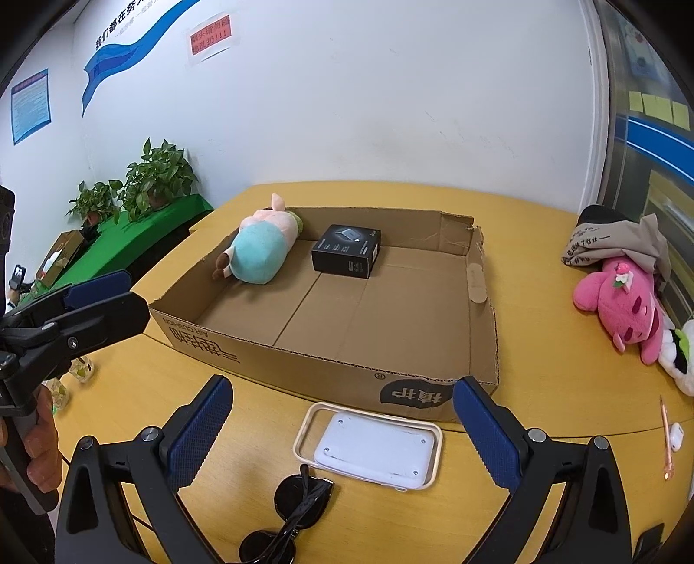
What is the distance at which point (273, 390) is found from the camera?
0.31 meters

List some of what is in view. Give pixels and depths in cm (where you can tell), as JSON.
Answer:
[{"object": "teal dress", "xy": [260, 250], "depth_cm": 40.0}, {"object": "pink plush", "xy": [620, 300]}, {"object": "earbud", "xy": [675, 432]}, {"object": "folded grey garment", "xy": [616, 245]}, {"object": "shallow cardboard box", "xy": [304, 360], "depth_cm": 24.2}, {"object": "black charger box", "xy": [347, 250], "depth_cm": 43.3}]

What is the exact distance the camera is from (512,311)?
360mm

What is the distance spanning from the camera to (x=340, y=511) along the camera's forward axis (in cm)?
19.6

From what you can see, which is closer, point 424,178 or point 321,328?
point 321,328

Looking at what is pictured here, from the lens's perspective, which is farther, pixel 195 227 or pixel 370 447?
pixel 195 227

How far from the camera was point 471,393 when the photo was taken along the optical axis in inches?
3.55

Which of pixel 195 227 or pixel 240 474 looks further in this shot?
pixel 195 227

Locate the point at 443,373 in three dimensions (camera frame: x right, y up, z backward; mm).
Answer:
(120, -89, -294)

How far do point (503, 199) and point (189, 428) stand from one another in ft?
3.02

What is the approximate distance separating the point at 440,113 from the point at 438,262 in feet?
1.79

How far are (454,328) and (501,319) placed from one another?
0.283 ft

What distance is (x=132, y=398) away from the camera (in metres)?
0.30

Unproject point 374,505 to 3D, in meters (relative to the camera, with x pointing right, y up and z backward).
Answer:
(0.030, -0.196, -0.197)

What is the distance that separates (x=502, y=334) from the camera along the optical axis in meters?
0.33

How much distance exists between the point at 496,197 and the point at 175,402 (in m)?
0.96

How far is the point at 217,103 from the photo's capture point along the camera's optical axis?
77.6 centimetres

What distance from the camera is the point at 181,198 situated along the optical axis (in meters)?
1.07
